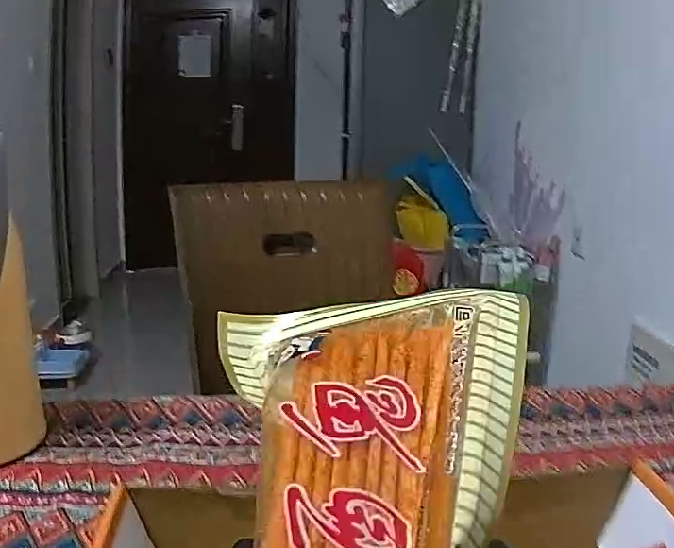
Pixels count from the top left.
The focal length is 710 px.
Does pixel (664, 71) lie beyond 3m of the camera? Answer in JSON.
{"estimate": false}

i need the depth for pixel (138, 96)
(Unit: m) No need to be exact. Answer in JSON.
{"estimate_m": 4.6}

Pixel (201, 162) — depth? (Unit: m) No need to be exact. Answer in JSON.
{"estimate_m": 4.7}

need distance pixel (201, 162) to pixel (138, 96)
(Unit: m) No need to be exact. Answer in JSON.
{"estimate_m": 0.6}

Depth reading at pixel (131, 169)? (Unit: m) No need to be exact. Answer in JSON.
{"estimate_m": 4.7}

I want to know how far pixel (189, 151) is from pixel (131, 169). (Unit: m) No need to be exact. Answer in JSON.
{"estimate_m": 0.4}

